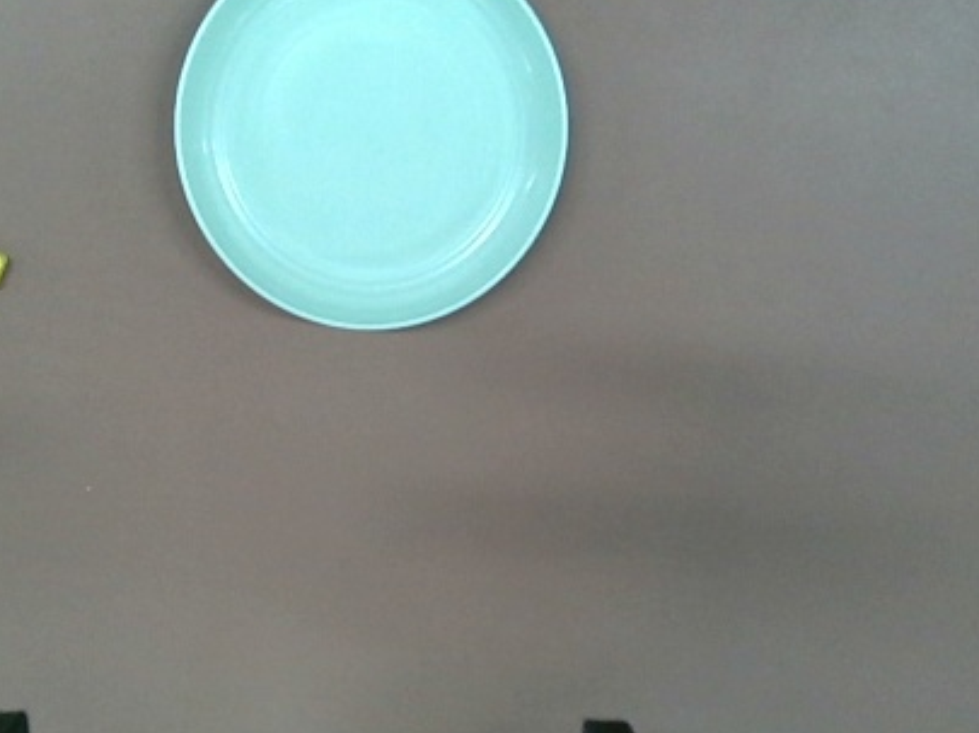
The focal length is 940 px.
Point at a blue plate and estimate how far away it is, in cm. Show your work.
Position in the image: (373, 110)
Edge pixels: (175, 127), (566, 127)
Size in the image = 566 - 175 = 391 px
Physical size ≈ 19.7 cm
Distance = focal length × physical size / size in the image = 940 × 19.7 / 391 = 47.4 cm
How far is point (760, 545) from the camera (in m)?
0.569
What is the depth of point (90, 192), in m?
0.501
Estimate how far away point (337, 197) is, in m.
0.501
